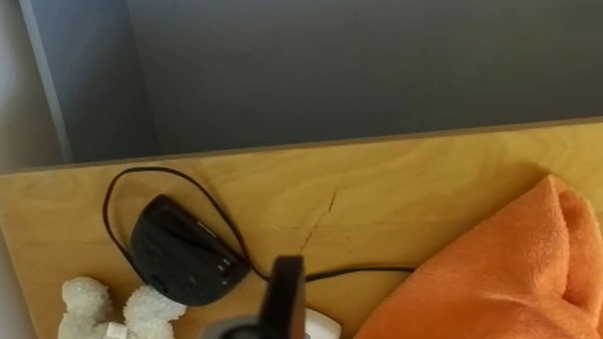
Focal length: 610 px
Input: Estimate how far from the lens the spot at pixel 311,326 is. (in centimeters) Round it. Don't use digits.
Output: fifty centimetres
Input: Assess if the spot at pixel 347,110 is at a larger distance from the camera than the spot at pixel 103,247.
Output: yep
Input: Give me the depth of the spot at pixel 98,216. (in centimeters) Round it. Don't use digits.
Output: fifty-seven centimetres
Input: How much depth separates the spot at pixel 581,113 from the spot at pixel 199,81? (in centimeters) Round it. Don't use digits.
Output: thirteen centimetres
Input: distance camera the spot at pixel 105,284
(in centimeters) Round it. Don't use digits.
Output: fifty-eight centimetres
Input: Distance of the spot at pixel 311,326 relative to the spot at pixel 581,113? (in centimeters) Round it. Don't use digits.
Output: thirty-seven centimetres
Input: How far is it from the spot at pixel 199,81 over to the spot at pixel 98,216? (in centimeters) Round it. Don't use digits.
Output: twenty-five centimetres
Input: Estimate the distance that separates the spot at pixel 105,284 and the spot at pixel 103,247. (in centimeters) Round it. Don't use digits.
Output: four centimetres
